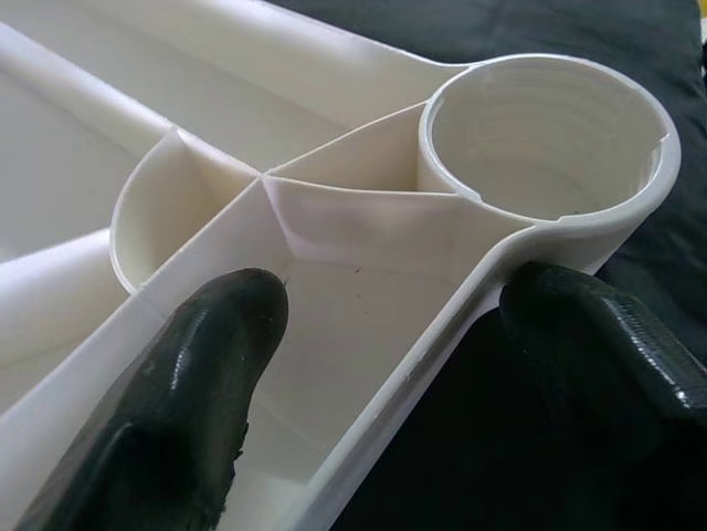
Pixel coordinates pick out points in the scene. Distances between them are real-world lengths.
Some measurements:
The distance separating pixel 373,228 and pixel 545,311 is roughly 1.9 in.
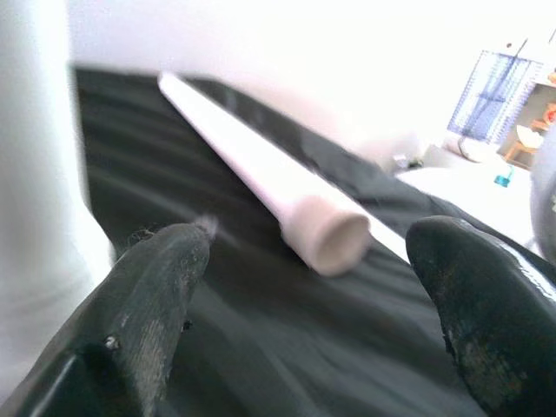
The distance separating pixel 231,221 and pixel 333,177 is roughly 4.8 in.
